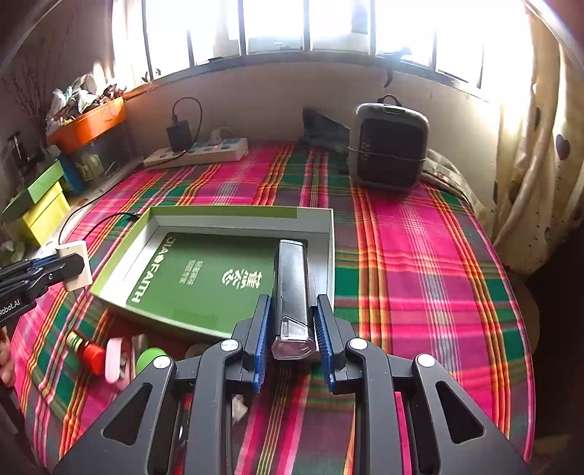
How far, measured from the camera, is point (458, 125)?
1.172ft

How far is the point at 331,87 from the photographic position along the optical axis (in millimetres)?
384

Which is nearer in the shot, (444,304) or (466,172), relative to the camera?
(444,304)

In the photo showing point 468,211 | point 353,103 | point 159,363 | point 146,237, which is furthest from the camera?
point 353,103

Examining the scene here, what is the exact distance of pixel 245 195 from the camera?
12.84 inches

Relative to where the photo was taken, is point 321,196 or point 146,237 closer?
point 146,237

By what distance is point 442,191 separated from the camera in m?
0.34

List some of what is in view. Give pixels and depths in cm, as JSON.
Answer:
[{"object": "black lighter", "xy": [292, 292], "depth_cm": 11.4}, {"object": "tray", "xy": [219, 219], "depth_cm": 26.1}]

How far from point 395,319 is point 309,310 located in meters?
0.12

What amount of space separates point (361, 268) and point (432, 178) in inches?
10.58

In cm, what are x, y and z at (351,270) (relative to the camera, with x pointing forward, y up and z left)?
(22.3, -2.6, -6.2)

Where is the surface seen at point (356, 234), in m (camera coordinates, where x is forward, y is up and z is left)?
(0.260, 0.013, -0.078)

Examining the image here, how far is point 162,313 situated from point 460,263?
0.34 m

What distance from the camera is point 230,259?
0.24 meters

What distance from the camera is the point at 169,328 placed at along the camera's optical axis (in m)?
0.16

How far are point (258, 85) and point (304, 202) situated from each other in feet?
1.06

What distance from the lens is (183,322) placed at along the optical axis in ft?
0.60

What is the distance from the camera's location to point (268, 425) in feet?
0.41
